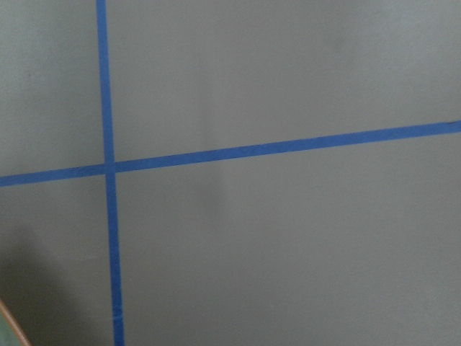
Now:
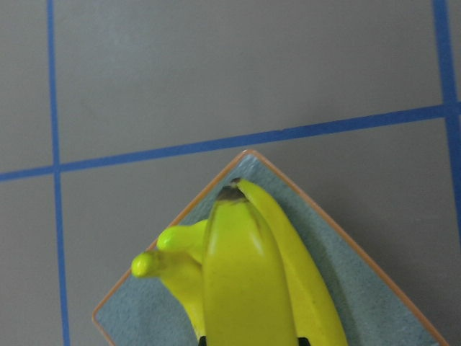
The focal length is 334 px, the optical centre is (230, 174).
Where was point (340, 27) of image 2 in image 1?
[35, 92]
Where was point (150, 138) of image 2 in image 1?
out of view
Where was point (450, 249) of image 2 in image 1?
[105, 285]
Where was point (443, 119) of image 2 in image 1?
[104, 176]
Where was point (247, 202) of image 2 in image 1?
out of view
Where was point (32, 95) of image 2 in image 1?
out of view
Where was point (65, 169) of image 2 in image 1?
out of view
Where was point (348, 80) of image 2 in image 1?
[38, 138]
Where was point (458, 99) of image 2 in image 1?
[115, 160]
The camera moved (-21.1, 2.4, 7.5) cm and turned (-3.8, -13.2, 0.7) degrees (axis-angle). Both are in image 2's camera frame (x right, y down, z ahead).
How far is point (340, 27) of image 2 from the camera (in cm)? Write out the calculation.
In image 1: (35, 92)
Lens distortion: small
With the camera's turn undone = (35, 92) rotated by (3.8, 13.2, -0.7) degrees = (124, 79)
Disparity in x = 124 - 340 = -216 px
Pixels from centre = 124 - 230 = -106 px
Depth = (focal length × move right - pixels from centre × move ahead) / disparity = (334 × (-21.1) - (-106) × 7.5) / (-216) = (-7047.4 - (-795)) / (-216) = -6252.4 / (-216) = 28.9 cm
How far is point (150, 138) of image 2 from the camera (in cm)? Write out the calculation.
In image 1: out of view, so can't triangulate
Depth by eye ≈ 35.4 cm
